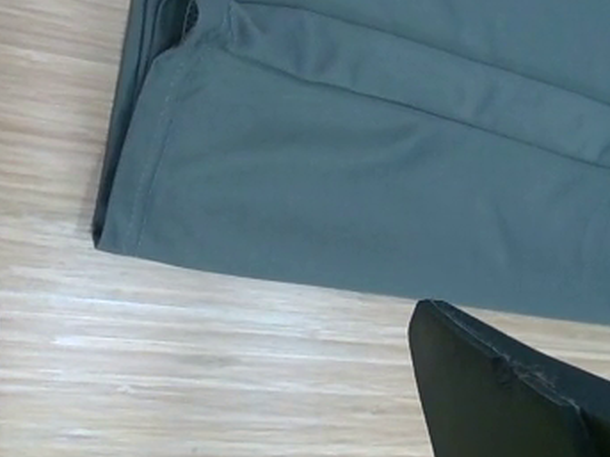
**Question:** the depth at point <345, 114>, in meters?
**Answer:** 0.33 meters

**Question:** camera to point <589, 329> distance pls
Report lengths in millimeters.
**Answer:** 420 millimeters

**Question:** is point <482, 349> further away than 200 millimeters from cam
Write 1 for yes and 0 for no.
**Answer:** 0

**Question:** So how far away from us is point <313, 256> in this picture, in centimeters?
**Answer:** 34 centimeters

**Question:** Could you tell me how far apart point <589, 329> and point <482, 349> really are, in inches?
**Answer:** 13 inches

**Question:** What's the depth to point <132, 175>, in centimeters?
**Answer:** 30 centimeters

